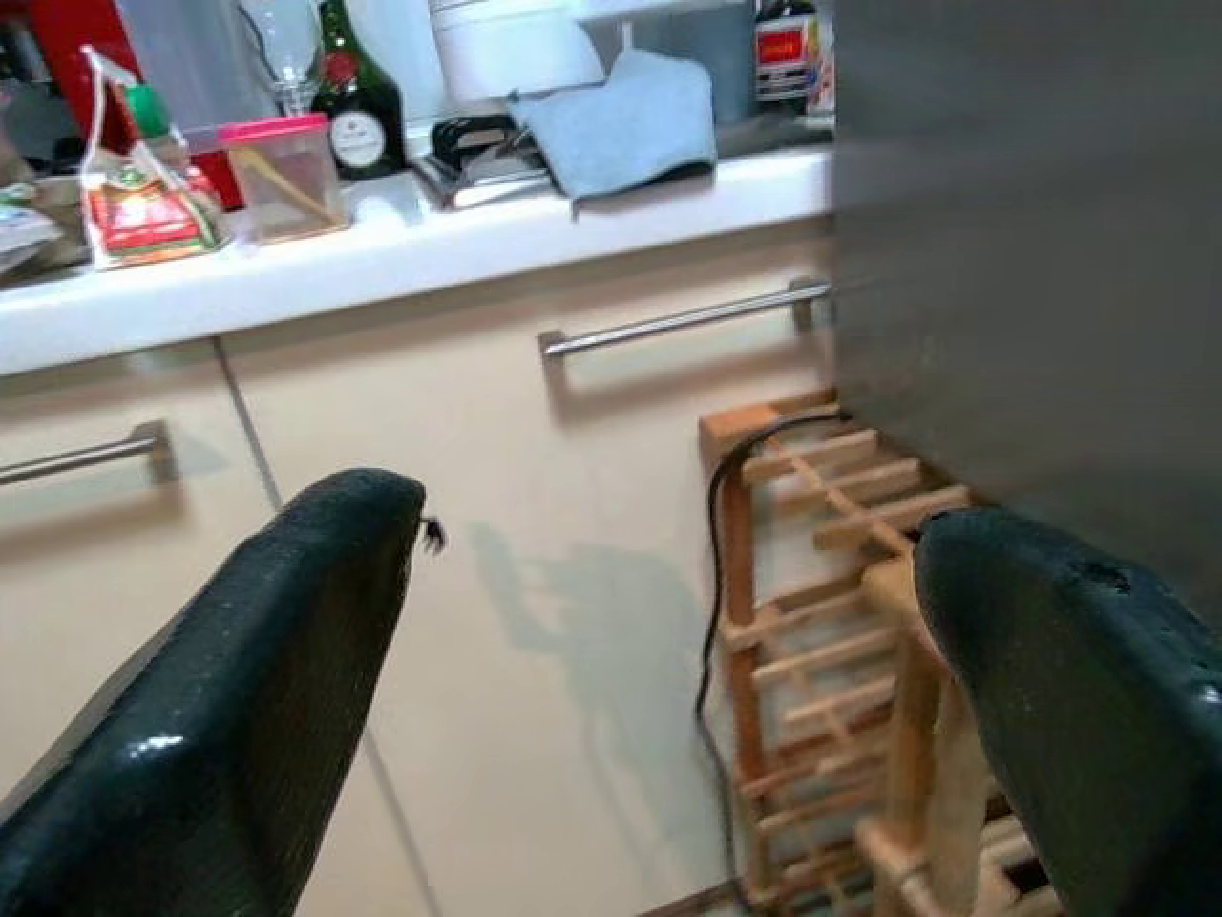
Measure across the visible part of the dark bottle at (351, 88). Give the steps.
Actual size ≈ 8.0 cm
Endpoints: (316, 91), (396, 86)
Size in the image = sqrt((396 - 316)^2 + (91 - 86)^2) = 80 px
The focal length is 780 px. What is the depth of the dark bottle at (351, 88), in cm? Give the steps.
Distance from the camera = focal length * actual size / size in the image = 780 * 8.0 / 80 = 78.0 cm
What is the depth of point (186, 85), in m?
0.69
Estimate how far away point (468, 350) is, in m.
0.48
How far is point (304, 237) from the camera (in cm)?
46.5
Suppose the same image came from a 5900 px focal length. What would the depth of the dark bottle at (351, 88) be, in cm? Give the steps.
Distance from the camera = focal length * actual size / size in the image = 5900 * 8.0 / 80 = 590.0 cm
